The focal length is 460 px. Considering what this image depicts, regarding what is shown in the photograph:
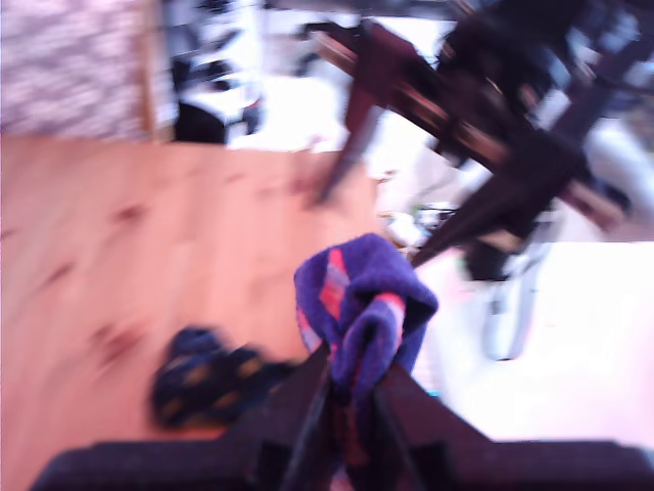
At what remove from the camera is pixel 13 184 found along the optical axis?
63.2 centimetres

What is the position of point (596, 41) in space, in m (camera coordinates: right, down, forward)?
(0.151, -0.120, 0.266)

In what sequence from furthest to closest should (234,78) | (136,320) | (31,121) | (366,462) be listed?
1. (234,78)
2. (31,121)
3. (136,320)
4. (366,462)

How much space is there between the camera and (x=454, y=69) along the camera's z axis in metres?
0.217

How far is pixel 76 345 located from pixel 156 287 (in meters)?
0.102

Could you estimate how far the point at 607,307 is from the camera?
578mm

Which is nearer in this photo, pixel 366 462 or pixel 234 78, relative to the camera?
pixel 366 462

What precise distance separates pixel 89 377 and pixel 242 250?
0.223m

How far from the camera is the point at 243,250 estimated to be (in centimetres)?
59.8

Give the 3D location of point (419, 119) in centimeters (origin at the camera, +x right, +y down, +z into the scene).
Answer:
(4.2, -6.4, 22.7)

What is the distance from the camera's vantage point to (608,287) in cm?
60.0

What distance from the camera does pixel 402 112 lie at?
227 mm

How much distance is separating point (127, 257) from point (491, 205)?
1.642ft

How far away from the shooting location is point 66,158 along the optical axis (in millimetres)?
676

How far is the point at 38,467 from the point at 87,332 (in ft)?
0.454

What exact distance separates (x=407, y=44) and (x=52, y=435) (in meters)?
0.457

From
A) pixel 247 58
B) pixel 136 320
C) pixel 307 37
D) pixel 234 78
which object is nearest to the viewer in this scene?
pixel 136 320

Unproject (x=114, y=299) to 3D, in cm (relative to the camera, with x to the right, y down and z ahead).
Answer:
(-25.1, 5.5, 53.3)

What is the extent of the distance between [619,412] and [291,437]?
525 mm

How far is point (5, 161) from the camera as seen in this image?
660 mm

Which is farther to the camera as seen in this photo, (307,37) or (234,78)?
(307,37)

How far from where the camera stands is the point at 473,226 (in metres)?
0.187

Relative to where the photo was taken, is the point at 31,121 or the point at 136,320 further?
the point at 31,121
